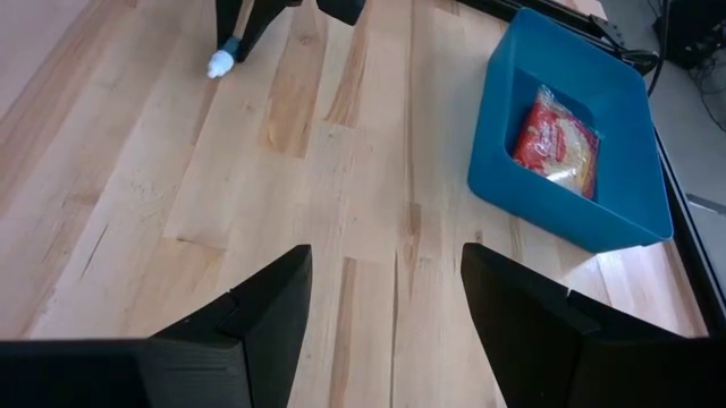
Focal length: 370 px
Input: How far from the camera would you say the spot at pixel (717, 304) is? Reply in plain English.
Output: Relative to the camera, the spot at pixel (717, 304) sits at a depth of 0.388 m.
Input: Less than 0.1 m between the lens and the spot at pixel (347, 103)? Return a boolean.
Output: false
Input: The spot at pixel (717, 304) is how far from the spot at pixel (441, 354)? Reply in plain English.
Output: The straight-line distance between the spot at pixel (441, 354) and the spot at pixel (717, 304) is 0.334 m.
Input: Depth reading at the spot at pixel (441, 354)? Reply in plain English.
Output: The distance between the lens and the spot at pixel (441, 354) is 0.282 m.
